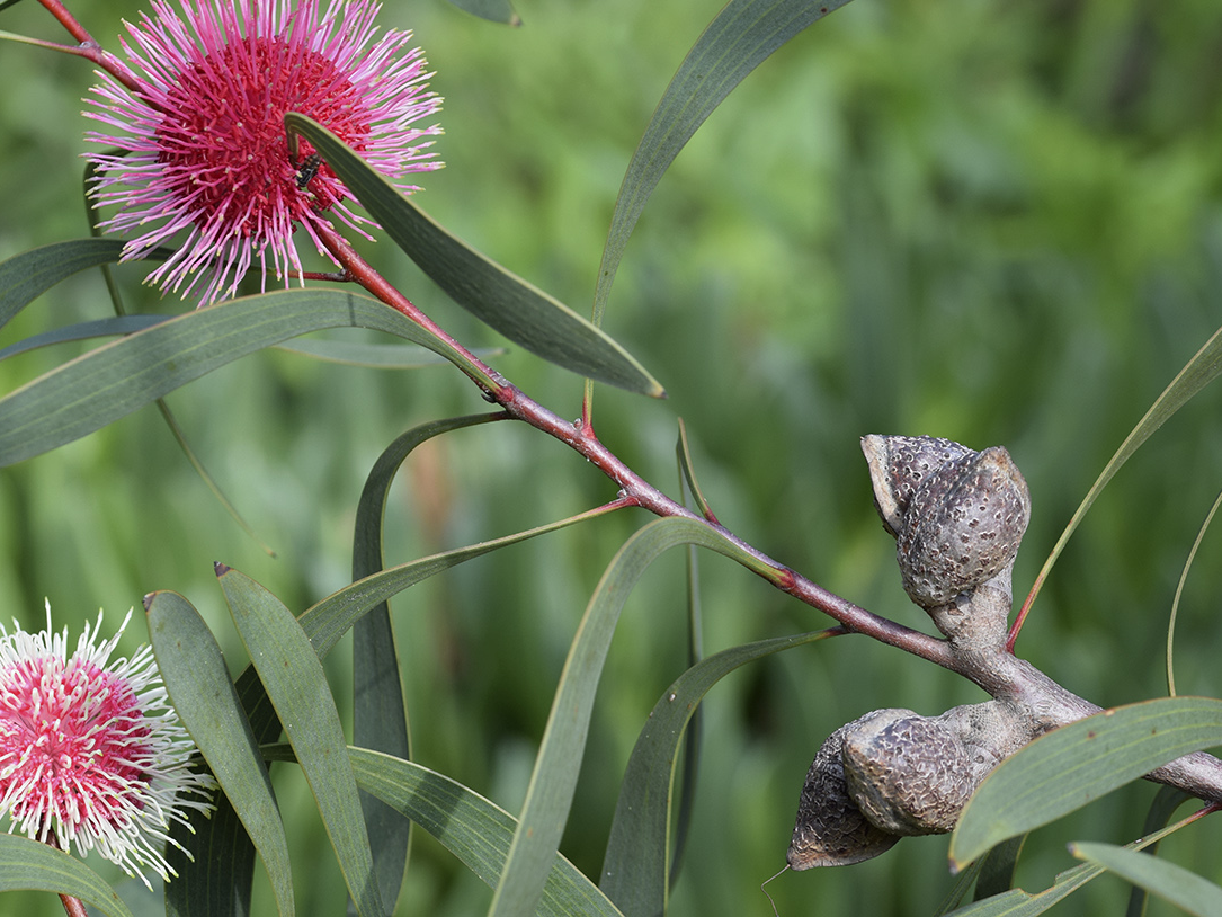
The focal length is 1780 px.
Compute the depth of the spot at pixel column 141, row 122 in camera coordinates. Report lengths in inches. Leave out the unit. 10.6
How far away from the viewer does the grey seed pod at column 946, row 512 sit? Report lengths in inches. Leave out the unit. 9.6
Give me the range from the camera to the reddish stem at column 633, row 479. Report lengths in inches. Leave out the unit. 9.9
How far away does the red flower center at column 252, row 133 sit from the point where this was shot? Report lengths in inches. Leave out the unit. 10.3
what depth is the flower head at column 239, row 130 at
Report lengths in inches. Leave out the unit. 10.3
